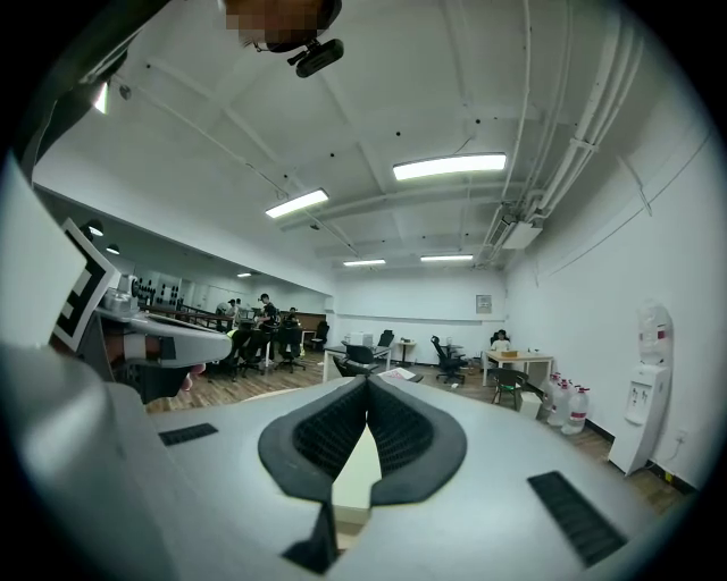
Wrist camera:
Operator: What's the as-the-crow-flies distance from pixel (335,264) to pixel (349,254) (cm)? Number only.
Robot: 125
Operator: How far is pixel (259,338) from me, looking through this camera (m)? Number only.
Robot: 2.74
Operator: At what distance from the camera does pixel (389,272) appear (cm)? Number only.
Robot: 586
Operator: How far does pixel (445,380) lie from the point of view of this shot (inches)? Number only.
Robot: 133
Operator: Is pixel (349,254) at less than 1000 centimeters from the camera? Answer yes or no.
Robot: yes
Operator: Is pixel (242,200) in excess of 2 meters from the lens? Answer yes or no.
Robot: yes
